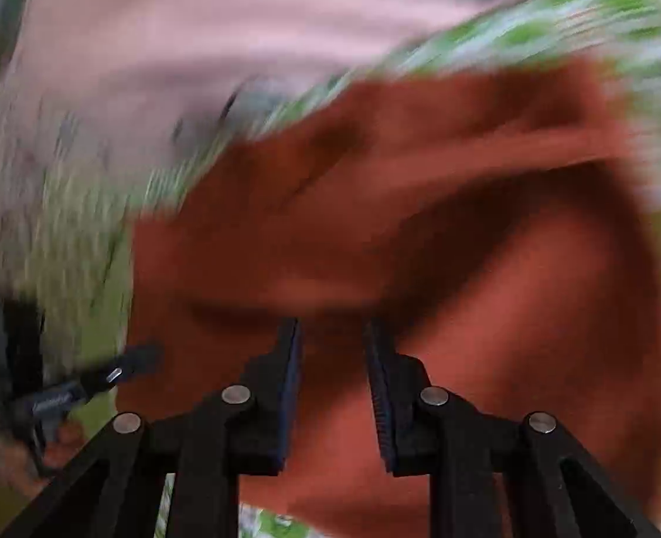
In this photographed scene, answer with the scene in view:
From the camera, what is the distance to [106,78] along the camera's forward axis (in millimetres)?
300

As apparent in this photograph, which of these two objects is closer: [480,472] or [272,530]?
[480,472]

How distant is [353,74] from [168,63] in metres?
0.186

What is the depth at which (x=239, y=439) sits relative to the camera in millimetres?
73

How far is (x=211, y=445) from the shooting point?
0.066 m

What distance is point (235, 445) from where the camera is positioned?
71mm

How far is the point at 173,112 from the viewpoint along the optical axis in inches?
15.76

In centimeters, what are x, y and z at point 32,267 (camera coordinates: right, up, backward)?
(-58.0, -1.2, -52.5)

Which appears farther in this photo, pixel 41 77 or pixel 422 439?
pixel 41 77

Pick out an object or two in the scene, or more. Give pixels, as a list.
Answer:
- garment (480,258)

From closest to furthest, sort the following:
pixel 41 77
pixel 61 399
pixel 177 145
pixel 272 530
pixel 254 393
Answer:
pixel 254 393 → pixel 61 399 → pixel 272 530 → pixel 41 77 → pixel 177 145

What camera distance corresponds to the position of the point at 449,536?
1.77 inches

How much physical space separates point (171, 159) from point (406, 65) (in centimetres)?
37.7

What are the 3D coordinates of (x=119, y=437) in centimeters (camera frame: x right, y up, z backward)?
(-4.7, -3.9, -6.4)

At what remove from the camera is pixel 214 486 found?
0.056 meters

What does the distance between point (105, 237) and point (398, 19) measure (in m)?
0.639

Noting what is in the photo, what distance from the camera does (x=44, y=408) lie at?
0.169 m

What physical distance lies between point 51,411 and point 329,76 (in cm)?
36.8
